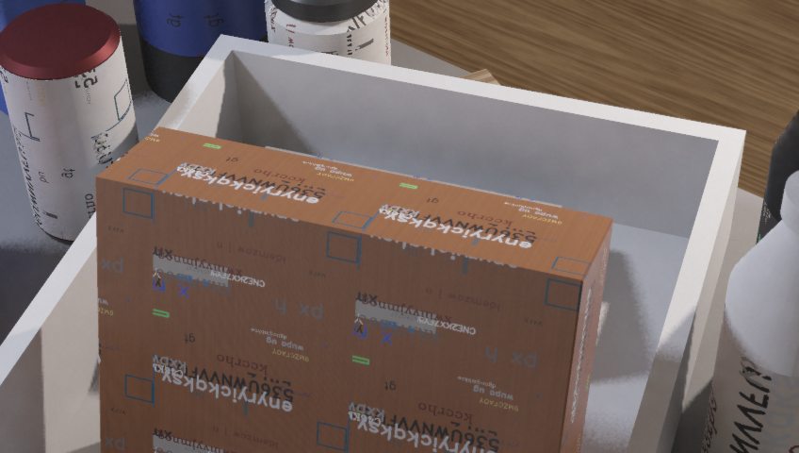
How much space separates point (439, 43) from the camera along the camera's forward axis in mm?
2373

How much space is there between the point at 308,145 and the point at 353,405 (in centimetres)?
28.4

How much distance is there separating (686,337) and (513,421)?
0.380 ft

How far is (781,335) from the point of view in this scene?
2.132 feet

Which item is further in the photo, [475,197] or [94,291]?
[94,291]

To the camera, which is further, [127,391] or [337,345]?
[127,391]

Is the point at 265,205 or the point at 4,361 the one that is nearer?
the point at 265,205

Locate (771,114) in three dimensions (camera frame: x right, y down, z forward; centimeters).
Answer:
(52.0, -15.6, 223.0)

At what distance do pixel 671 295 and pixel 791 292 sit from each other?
8.14 inches

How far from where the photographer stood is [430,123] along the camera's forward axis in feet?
2.92

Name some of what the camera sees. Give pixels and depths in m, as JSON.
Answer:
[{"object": "can", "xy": [66, 108], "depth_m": 0.828}]

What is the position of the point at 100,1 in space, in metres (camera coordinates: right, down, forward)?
(-0.201, -0.151, 1.073)

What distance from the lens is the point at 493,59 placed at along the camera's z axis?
7.679ft

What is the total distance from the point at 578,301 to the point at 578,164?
0.26 metres

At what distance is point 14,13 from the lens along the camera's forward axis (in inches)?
36.54

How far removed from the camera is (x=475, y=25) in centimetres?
240.4

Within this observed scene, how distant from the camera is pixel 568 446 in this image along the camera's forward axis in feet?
2.22

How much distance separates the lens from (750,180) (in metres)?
2.13
